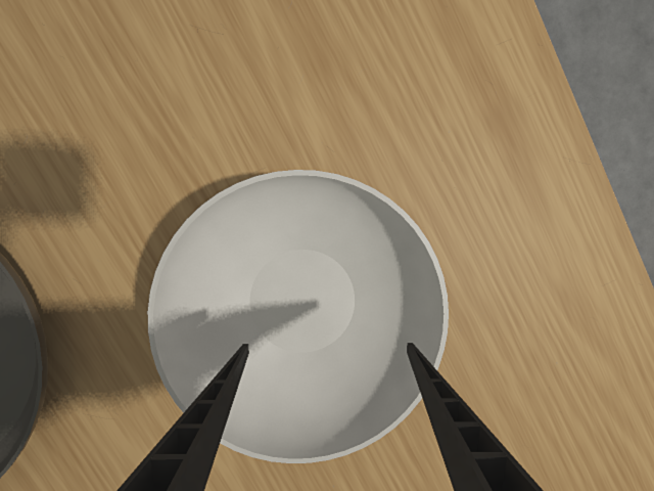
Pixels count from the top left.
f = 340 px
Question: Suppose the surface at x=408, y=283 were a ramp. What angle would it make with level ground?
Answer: About 43 deg

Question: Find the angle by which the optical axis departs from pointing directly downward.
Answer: About 6 deg

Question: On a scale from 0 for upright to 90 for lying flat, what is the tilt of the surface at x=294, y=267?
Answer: About 90 deg

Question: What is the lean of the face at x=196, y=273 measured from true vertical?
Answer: About 49 deg

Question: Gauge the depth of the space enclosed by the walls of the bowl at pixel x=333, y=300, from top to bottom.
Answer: About 4.2 cm

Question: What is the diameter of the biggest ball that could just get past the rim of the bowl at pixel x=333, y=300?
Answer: About 14.8 cm

